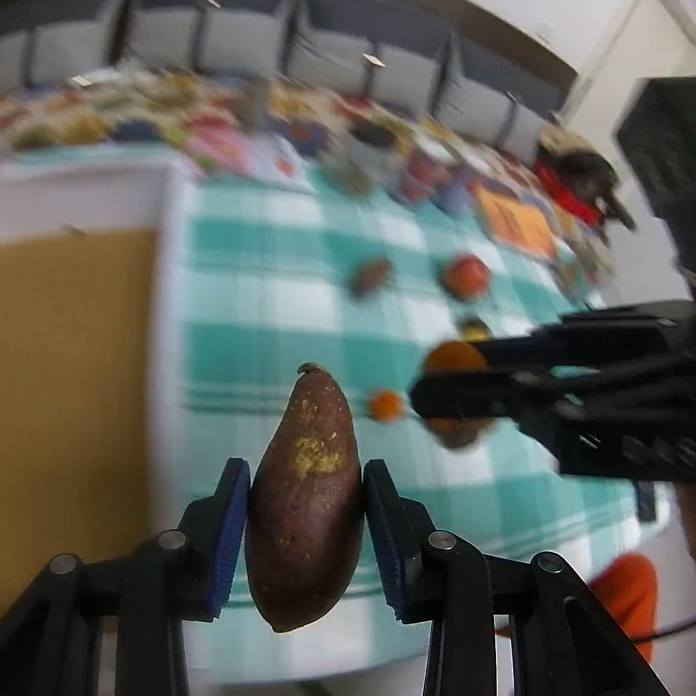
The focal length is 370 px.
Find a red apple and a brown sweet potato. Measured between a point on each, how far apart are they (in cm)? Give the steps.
Red apple: at (467, 275), depth ≈ 45.8 cm
Brown sweet potato: at (303, 533), depth ≈ 9.6 cm
Gap across the image ≈ 28.3 cm
Depth gap = 45.8 − 9.6 = 36.2 cm
Total distance = √(gap across the image² + depth gap²) = √(28.3² + 36.2²) = 45.9 cm
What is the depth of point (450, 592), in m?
0.060
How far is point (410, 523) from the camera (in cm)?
8.4
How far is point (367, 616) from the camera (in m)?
0.276
